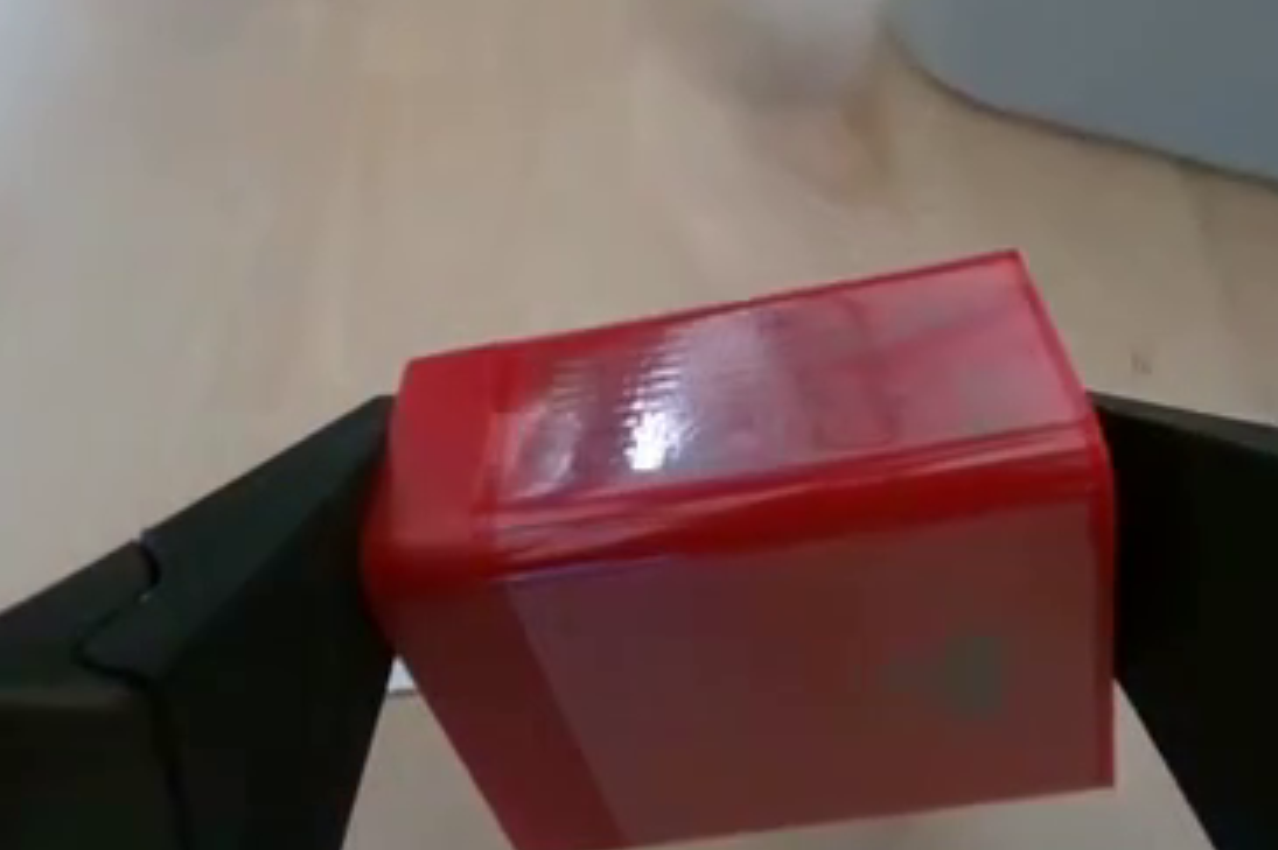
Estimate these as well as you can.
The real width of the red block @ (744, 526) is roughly 5.2 centimeters.
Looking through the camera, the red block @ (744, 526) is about 7.8 centimeters away.
